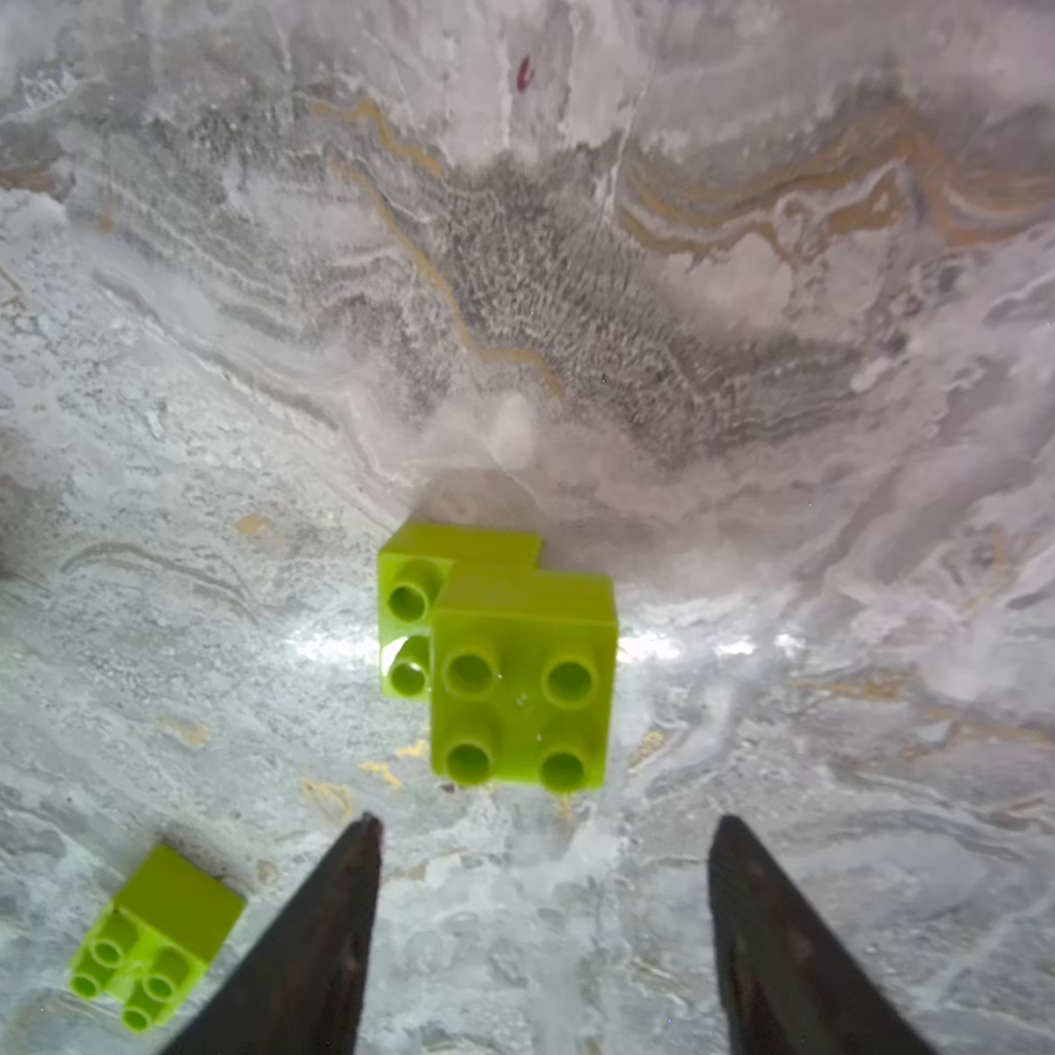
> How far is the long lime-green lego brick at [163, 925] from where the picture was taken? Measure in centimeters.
16.1 centimeters
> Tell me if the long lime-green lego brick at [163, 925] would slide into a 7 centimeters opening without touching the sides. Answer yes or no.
Yes
